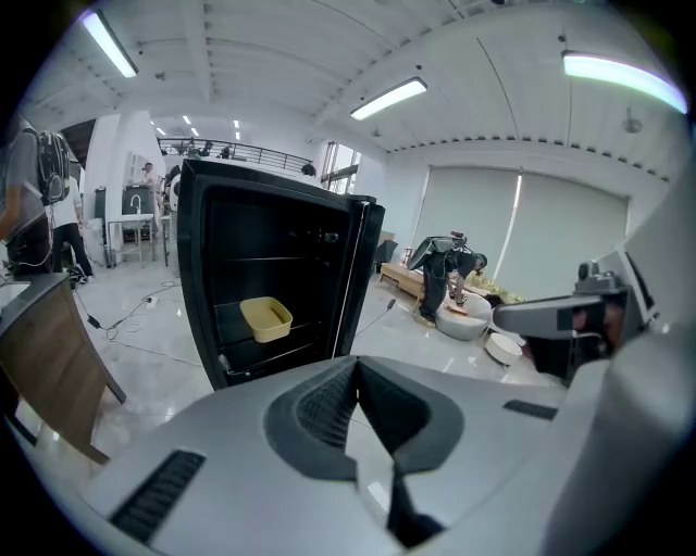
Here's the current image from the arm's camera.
[INFO] est. distance the yellow container at pixel (x=265, y=318) to point (x=432, y=180): 3.63 m
[INFO] greater camera distance (point (x=372, y=214), the yellow container at pixel (x=265, y=318)): The yellow container at pixel (x=265, y=318)
[INFO] point (x=372, y=339) depth value: 1.53 m
[INFO] measured depth of point (x=377, y=311): 2.07 m
[INFO] distance camera to point (x=495, y=339): 1.52 m
[INFO] farthest of point (x=481, y=215) and point (x=432, y=180): Point (x=432, y=180)
[INFO] camera depth of point (x=488, y=306): 1.82 m
